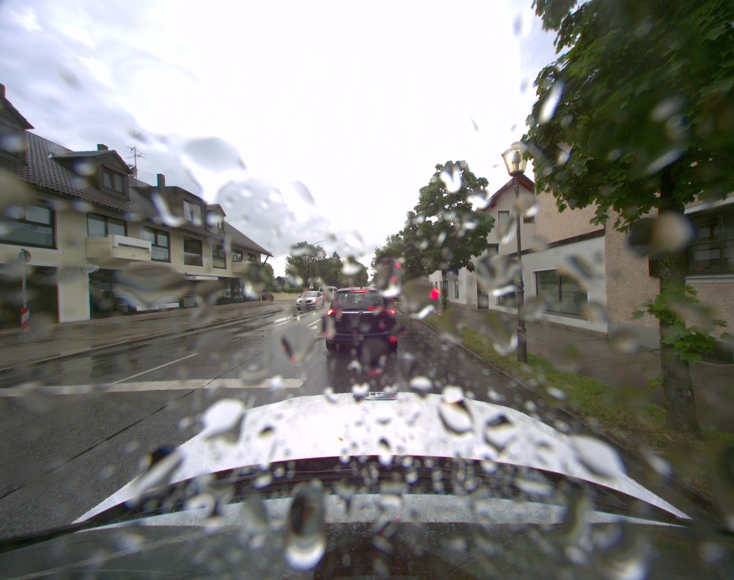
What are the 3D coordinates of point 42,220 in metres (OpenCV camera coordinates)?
(-14.81, -3.00, 12.33)

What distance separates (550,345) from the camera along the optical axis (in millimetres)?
6882

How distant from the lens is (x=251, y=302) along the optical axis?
97.6ft

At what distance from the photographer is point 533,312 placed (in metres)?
11.2

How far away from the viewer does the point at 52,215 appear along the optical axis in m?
12.8

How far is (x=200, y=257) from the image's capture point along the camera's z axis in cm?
2309

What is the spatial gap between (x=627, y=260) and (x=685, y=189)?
5.78 meters

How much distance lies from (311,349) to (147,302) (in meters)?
17.2

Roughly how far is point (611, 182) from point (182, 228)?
23356mm

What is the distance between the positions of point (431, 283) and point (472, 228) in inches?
992

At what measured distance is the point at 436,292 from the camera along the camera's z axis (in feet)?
107

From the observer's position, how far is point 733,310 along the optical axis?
4.72 m

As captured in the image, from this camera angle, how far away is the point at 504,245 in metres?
20.0

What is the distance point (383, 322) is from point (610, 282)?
6180 millimetres

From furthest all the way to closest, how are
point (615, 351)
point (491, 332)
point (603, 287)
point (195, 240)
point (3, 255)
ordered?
point (195, 240) > point (3, 255) > point (491, 332) > point (603, 287) > point (615, 351)

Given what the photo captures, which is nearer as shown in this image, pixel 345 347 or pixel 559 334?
pixel 345 347

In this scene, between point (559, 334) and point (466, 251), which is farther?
point (466, 251)

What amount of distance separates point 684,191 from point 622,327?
6.17 meters

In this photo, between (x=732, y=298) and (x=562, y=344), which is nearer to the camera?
(x=732, y=298)

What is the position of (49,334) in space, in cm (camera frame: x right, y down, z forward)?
(-1080, 154, 921)

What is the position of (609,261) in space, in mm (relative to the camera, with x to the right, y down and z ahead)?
(6282, -693, 7267)

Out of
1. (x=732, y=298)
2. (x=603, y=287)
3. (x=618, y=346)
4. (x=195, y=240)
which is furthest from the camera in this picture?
(x=195, y=240)

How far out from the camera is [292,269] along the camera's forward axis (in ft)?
168
